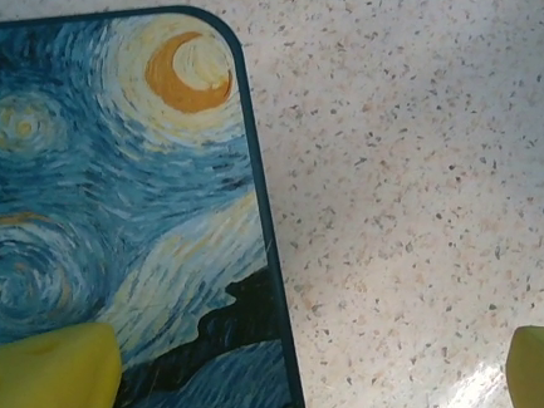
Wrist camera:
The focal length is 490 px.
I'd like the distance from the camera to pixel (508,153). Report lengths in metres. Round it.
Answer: 0.20 metres
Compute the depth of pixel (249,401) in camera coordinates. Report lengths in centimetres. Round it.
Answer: 10 centimetres
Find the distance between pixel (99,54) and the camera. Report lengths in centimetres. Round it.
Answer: 11 centimetres
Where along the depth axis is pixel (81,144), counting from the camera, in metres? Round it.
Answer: 0.11 metres
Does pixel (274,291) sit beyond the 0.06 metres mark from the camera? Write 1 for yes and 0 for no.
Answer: 1
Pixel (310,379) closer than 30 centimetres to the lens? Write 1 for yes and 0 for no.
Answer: 1
